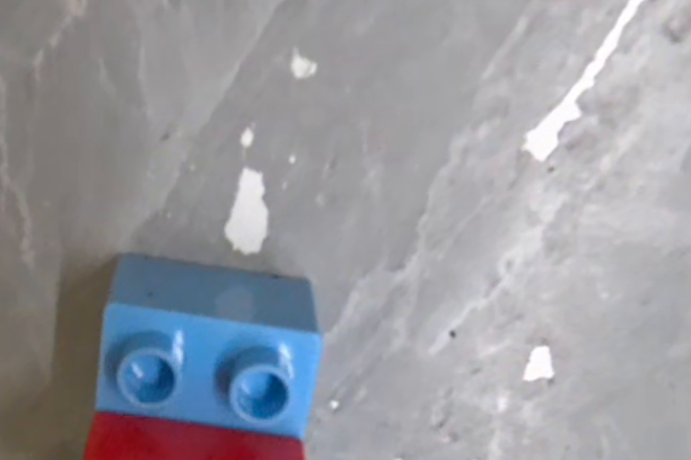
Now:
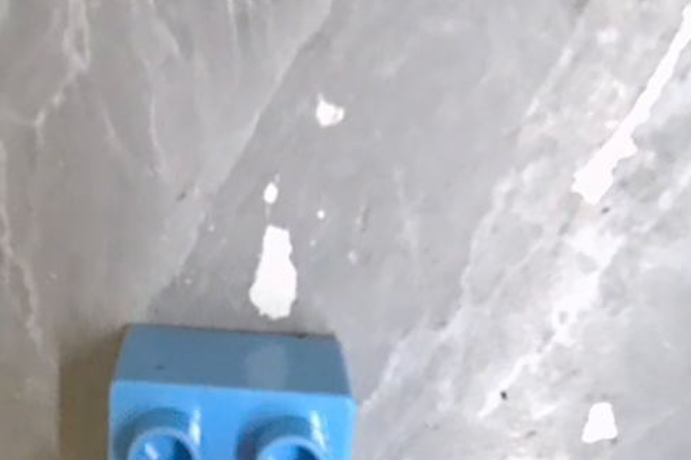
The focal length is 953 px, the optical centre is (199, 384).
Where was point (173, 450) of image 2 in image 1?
[158, 370]
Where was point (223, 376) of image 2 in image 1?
[204, 307]
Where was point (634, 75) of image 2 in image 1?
[582, 46]
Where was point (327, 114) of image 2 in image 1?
[300, 67]
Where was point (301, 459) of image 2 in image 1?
[271, 385]
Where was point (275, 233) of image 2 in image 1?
[250, 175]
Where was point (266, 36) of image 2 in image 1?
out of view
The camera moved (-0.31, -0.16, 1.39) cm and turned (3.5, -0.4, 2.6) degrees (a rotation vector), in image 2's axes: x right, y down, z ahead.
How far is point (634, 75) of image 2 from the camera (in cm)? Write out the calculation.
Match in image 1: (582, 46)
Lens distortion: small, but non-square pixels can throw off triangulation
Depth: about 12.2 cm
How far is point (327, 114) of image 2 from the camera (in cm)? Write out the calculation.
Match in image 1: (300, 67)
Lens distortion: small, but non-square pixels can throw off triangulation
Depth: about 12.5 cm
